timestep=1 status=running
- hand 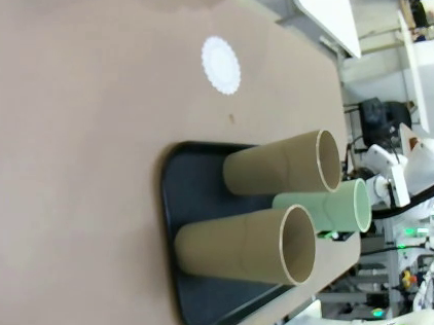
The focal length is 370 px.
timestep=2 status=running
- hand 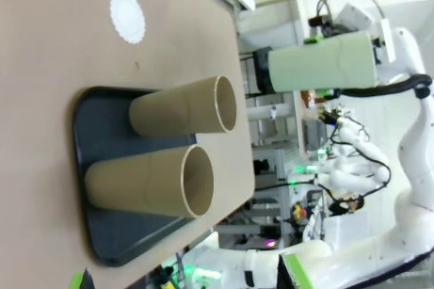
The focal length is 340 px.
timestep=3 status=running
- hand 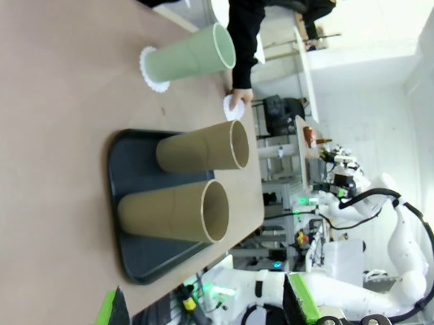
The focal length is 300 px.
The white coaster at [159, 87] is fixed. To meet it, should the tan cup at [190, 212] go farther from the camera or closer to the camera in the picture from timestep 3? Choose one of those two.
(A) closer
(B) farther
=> (B) farther
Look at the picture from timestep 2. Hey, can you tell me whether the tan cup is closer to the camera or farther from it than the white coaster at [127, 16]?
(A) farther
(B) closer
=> (B) closer
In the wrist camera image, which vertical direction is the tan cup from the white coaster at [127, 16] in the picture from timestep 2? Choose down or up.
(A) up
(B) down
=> (B) down
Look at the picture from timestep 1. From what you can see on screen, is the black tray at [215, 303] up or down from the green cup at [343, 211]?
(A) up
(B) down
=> (B) down
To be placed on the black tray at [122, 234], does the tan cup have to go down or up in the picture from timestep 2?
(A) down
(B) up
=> (A) down
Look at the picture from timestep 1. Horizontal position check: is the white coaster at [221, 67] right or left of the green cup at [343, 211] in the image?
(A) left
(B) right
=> (A) left
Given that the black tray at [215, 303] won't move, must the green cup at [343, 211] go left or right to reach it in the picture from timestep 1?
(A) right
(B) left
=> (B) left
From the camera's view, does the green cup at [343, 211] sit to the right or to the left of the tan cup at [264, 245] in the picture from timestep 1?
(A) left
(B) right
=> (B) right
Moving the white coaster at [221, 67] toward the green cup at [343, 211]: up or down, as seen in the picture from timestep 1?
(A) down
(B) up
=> (A) down
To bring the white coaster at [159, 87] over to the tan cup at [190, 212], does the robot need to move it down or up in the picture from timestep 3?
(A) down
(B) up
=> (A) down
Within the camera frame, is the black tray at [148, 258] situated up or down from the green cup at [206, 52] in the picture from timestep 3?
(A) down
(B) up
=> (A) down
